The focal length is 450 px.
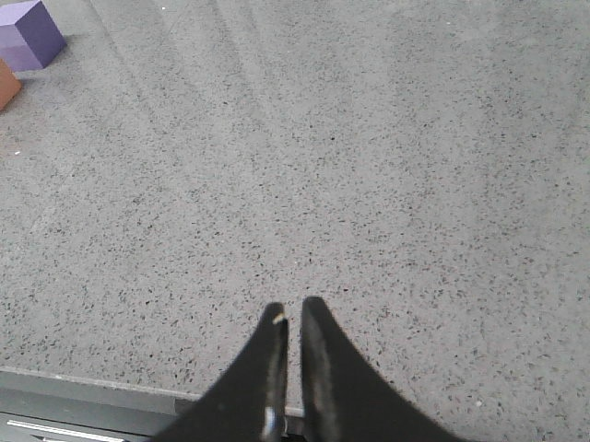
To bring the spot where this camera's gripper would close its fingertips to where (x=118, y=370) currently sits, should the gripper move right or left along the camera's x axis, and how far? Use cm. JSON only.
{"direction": "left", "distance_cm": 10.7}

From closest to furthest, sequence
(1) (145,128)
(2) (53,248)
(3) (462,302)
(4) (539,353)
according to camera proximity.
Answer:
(4) (539,353) < (3) (462,302) < (2) (53,248) < (1) (145,128)

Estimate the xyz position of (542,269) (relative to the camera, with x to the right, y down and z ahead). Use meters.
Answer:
(0.145, 0.034, 0.264)

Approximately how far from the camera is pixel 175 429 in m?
0.06

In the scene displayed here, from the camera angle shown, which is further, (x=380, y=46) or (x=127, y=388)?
(x=380, y=46)

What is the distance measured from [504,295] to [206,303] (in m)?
0.18

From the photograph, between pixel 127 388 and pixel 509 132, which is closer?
pixel 127 388

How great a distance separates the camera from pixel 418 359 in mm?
244

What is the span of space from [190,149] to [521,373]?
30.2 centimetres

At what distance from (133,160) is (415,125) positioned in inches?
9.73

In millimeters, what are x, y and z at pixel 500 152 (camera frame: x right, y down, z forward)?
(150, -42, 330)

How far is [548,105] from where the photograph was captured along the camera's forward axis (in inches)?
13.85

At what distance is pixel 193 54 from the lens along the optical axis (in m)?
0.52

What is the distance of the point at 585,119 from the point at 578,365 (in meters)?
0.19

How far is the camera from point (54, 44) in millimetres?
586

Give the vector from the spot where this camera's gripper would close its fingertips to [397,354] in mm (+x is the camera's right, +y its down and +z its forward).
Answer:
(55, 47, 132)

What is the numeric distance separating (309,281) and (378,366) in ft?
0.22

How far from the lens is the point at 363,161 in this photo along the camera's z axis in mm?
352

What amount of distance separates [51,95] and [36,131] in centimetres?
6.7

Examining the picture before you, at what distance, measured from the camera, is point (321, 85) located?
1.412ft

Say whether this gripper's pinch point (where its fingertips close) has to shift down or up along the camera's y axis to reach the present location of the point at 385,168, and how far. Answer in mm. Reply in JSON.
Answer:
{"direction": "up", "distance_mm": 63}

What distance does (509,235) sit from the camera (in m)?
0.28

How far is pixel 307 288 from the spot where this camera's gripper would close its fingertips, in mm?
171

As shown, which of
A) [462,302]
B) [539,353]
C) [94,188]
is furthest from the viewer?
[94,188]

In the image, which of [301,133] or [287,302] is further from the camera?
[301,133]

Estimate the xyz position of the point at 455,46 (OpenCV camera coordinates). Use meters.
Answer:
(0.153, -0.153, 0.428)

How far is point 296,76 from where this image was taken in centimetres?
44.8
